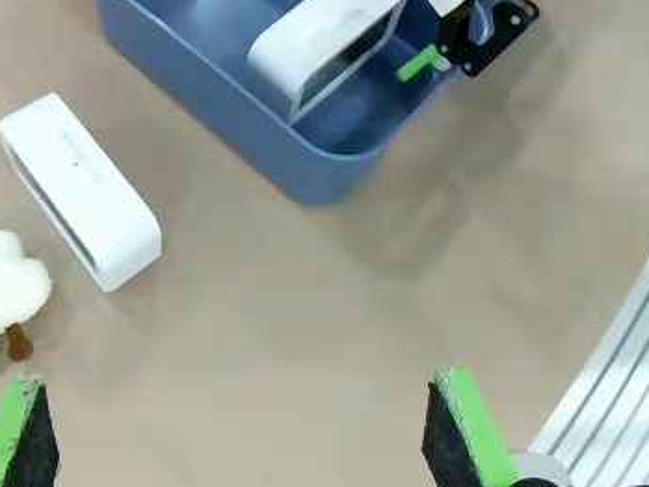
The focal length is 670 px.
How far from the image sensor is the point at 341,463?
45.4cm

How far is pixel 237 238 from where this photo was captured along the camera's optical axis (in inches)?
19.44

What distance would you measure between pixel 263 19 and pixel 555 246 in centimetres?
31.4

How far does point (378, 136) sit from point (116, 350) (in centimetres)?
26.3

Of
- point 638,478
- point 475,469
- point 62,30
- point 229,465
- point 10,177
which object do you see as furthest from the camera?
point 638,478

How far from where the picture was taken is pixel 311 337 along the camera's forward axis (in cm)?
48.0

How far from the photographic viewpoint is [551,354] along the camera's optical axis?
51.3 cm

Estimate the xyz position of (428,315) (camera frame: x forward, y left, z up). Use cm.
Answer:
(50.4, -7.9, -5.4)

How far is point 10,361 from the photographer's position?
0.430 meters

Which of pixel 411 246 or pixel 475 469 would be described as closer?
pixel 475 469

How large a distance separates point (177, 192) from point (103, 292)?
95 mm

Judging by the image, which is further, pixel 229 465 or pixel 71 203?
pixel 229 465

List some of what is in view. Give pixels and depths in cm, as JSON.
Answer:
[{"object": "digital clock", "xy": [80, 188], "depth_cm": 40.9}]

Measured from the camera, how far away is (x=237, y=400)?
455 mm

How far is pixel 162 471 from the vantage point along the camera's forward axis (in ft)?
1.405

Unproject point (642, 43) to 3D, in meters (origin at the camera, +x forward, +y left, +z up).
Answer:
(0.658, -0.351, 0.210)

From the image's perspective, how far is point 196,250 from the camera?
0.484 metres

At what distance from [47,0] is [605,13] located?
56.7cm
